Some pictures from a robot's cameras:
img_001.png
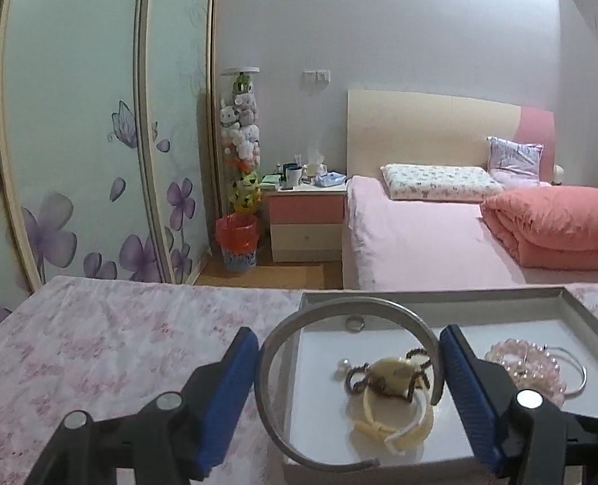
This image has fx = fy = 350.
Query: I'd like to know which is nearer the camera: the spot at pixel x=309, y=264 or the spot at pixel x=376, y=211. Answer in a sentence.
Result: The spot at pixel x=376, y=211 is closest.
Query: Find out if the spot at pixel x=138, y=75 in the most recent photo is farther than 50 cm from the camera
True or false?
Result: true
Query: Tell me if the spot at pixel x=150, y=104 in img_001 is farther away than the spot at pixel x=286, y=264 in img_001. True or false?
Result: false
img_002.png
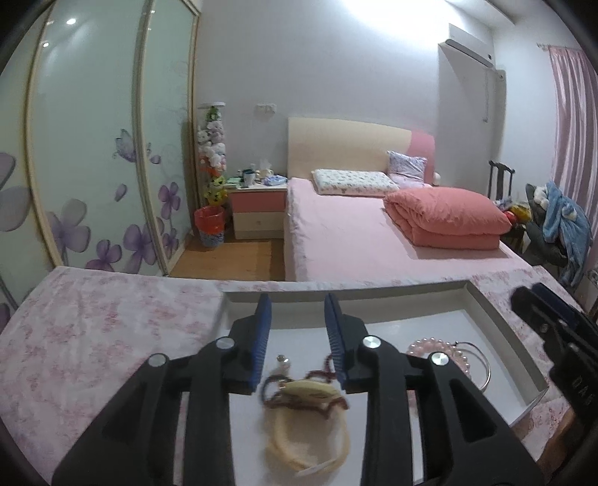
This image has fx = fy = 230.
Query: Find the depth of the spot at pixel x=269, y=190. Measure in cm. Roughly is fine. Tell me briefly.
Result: 175 cm from the camera.
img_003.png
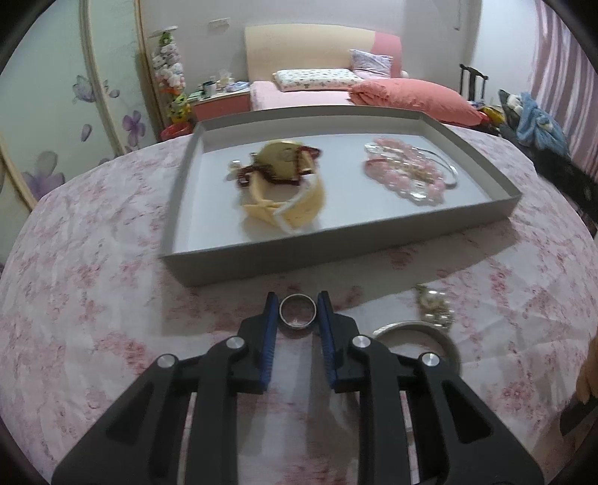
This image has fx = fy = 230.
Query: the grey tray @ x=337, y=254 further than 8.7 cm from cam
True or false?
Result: true
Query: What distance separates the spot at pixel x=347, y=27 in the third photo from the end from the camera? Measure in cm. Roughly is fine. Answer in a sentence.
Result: The spot at pixel x=347, y=27 in the third photo from the end sits about 185 cm away.
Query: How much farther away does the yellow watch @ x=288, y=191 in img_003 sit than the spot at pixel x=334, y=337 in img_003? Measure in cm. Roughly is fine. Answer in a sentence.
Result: That's about 11 cm.
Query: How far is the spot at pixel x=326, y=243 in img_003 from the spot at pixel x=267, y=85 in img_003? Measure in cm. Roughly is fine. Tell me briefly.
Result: Estimated: 186 cm.
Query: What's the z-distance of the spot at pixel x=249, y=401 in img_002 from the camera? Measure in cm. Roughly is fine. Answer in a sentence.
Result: It's roughly 16 cm from the lens.
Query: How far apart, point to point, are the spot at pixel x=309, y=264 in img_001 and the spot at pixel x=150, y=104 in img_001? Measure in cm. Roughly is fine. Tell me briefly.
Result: Around 128 cm, point to point.
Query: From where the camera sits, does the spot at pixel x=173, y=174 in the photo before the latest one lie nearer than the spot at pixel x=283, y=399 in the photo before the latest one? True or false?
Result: false
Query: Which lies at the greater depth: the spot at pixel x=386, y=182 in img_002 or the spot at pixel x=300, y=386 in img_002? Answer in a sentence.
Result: It would be the spot at pixel x=386, y=182 in img_002.
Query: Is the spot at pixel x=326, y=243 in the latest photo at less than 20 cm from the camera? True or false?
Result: true
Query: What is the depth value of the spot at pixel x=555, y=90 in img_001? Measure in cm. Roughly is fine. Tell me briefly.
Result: 178 cm or so.
